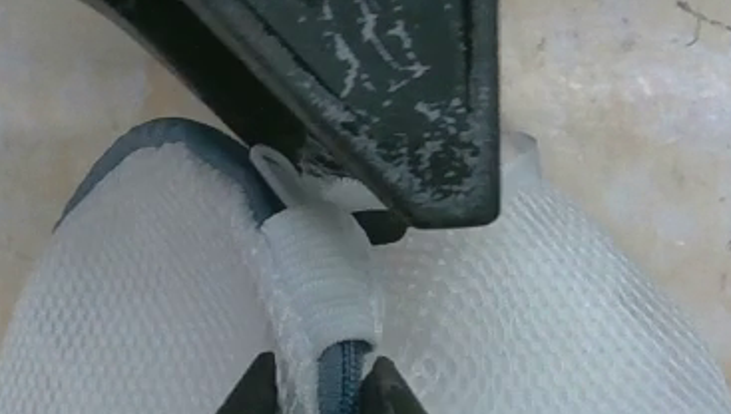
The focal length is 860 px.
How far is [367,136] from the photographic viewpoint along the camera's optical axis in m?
0.11

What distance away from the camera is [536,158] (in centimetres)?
25.7

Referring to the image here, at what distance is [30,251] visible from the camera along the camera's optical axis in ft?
0.91

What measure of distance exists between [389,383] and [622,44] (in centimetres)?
16.7

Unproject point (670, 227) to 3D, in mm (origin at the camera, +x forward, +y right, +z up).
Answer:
(248, 86, -6)

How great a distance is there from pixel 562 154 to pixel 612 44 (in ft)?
0.12

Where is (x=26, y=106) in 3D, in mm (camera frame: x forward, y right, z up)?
(286, -114, 34)

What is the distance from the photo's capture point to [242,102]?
0.536 feet

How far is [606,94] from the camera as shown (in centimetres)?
25.8

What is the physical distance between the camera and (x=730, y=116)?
0.25 meters

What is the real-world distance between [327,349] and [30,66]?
201 millimetres

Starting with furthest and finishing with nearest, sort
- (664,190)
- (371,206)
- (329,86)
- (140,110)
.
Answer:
(140,110)
(664,190)
(371,206)
(329,86)

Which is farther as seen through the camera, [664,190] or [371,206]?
[664,190]

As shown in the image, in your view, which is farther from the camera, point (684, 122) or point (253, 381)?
point (684, 122)

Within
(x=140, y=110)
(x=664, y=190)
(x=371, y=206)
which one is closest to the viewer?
(x=371, y=206)

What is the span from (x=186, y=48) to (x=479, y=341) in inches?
3.25

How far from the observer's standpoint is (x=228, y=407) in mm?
115

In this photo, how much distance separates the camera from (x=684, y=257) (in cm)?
24.5

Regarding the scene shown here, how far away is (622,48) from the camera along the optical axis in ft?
0.85

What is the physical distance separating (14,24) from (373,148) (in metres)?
0.23

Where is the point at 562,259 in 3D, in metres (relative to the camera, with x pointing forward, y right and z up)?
(0.199, 0.045, -0.012)
